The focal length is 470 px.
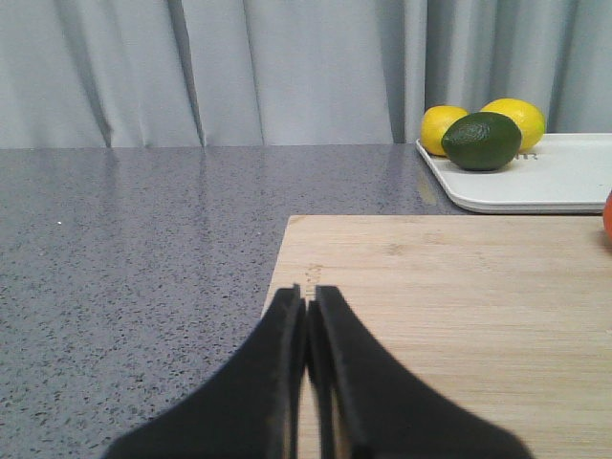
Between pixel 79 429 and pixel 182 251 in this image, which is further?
pixel 182 251

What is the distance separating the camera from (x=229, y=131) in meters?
0.69

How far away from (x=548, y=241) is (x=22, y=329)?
1.132ft

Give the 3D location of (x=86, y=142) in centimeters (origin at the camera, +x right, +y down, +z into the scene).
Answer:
(-32.6, -9.8, 69.9)

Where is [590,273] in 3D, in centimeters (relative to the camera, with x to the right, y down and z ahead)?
(17.3, 4.0, 28.9)

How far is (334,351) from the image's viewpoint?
84 millimetres

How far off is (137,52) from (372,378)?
2.167 ft

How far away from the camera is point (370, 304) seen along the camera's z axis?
26.5cm

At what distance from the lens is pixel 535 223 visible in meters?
0.36

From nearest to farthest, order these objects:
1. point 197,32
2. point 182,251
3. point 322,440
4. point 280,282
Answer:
point 322,440 < point 280,282 < point 182,251 < point 197,32

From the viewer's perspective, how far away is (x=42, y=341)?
26.6cm

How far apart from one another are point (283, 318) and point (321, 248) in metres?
0.23

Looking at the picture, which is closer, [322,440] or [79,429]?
[322,440]

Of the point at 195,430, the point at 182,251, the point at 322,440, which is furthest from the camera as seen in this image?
the point at 182,251

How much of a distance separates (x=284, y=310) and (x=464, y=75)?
0.65 meters

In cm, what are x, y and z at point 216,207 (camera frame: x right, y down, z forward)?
(-8.9, -0.1, 46.2)

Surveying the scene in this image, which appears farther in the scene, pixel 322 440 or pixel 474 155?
pixel 474 155

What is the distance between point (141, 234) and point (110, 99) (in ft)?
1.16

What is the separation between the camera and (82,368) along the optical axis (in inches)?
9.59

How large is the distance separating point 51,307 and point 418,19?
1.817 feet

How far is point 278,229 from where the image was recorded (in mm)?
405

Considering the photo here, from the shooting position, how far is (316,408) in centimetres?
10.0

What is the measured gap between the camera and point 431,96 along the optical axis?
0.69 m
